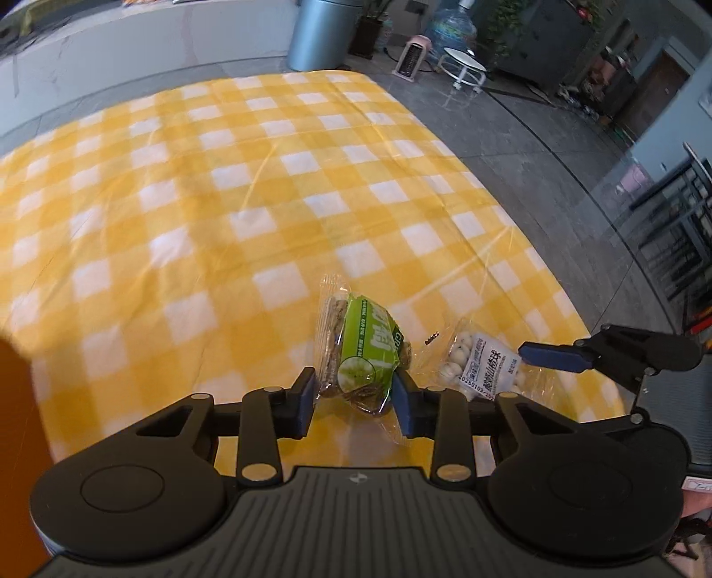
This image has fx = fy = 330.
Looking at this photo, is the green snack packet near 362,351 or the yellow checked tablecloth near 188,213 farther from where the picture was taken? Tell me briefly.
I'd go with the yellow checked tablecloth.

Looking at this photo, is pixel 242,391 or pixel 137,84 farther from where the picture was taken? Tell me briefly.
I'd go with pixel 137,84.

Looking at this photo, is pixel 177,365 or pixel 460,463 farther from where the picture was taken? Tell me briefly.
I'd go with pixel 177,365.

Looking at this photo, is pixel 355,559 or pixel 140,169 farther from where the picture was taken? Tell me briefly.
I'd go with pixel 140,169.

How far into the scene is pixel 462,463, counting from the camera, in metres? Tell me briefly.
Close to 0.063 metres.

The green snack packet near 362,351 is how far from pixel 355,559, in metres? Tell me briefly.
About 0.105 metres.

Distance between the yellow checked tablecloth near 188,213 and pixel 140,169 please
[metres] Tell me briefly.
I'd say 0.074 metres.

